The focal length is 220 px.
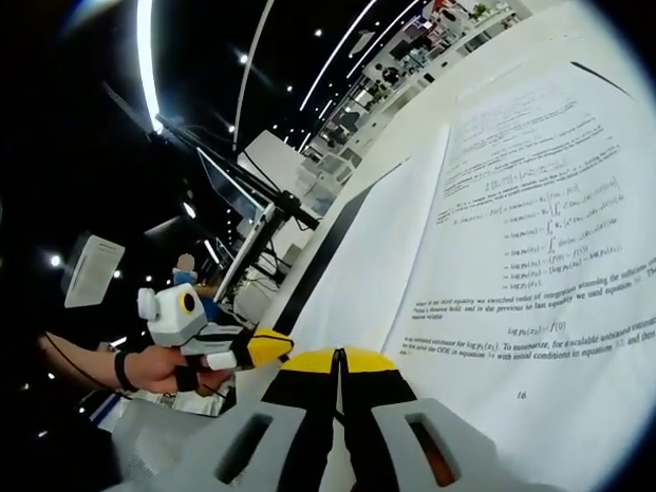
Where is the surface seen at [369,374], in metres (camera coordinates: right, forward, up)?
(0.016, 0.078, -0.051)

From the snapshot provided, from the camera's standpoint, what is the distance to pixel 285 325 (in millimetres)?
310

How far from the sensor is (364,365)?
0.281 feet

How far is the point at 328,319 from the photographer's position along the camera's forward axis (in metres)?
0.20

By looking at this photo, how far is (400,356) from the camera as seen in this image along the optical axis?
0.10 metres

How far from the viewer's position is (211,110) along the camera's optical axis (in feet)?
9.13

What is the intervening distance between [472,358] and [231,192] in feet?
2.01

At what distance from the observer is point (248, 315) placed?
1731 millimetres

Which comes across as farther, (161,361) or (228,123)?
(228,123)

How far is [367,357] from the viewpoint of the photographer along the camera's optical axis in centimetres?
9.6

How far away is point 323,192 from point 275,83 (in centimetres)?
251.8

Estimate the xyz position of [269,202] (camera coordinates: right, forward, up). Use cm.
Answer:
(-17.8, 66.1, 13.5)

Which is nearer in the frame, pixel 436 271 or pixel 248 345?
pixel 436 271

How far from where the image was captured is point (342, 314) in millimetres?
180

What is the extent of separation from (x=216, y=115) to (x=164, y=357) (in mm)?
4001

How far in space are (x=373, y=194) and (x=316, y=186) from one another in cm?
377.6

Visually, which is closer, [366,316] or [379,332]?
[379,332]
